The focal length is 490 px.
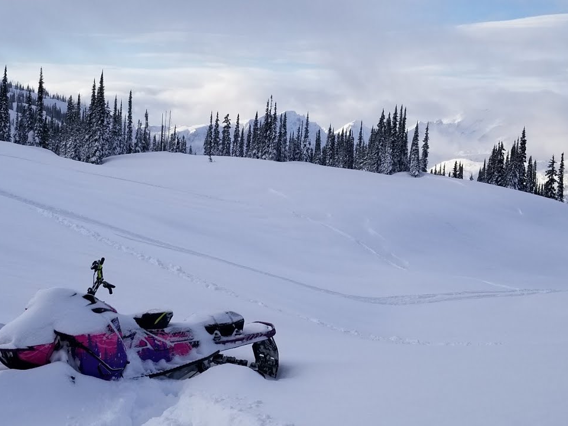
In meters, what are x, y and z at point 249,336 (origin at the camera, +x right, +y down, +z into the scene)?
(-0.50, 1.76, 6.94)

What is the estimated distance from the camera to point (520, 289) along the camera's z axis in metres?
24.4

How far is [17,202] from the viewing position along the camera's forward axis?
598 inches

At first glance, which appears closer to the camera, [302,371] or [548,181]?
[302,371]

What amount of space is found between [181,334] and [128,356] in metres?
0.87

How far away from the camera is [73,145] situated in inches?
2585

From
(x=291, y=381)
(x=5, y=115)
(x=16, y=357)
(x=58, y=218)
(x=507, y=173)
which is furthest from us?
(x=507, y=173)

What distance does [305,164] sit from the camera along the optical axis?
55862 mm

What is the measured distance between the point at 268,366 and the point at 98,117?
5910 cm

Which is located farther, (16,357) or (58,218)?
(58,218)

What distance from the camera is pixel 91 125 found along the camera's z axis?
2344 inches

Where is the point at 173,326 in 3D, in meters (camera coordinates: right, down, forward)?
(-1.50, 1.53, 6.57)

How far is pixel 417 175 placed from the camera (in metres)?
66.4

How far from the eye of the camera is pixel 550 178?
78941 mm

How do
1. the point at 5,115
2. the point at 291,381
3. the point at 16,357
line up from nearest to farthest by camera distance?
the point at 16,357, the point at 291,381, the point at 5,115

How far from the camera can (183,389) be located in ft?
19.1

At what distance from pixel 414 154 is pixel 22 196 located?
60578 mm

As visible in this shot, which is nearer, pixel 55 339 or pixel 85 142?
pixel 55 339

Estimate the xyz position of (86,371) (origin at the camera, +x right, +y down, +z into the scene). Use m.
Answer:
(-2.16, 1.74, 5.29)

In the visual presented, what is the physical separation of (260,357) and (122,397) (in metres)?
2.12

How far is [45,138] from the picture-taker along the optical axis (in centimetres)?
6909

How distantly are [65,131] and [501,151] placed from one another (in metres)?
70.4

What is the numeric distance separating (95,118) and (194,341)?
194 feet
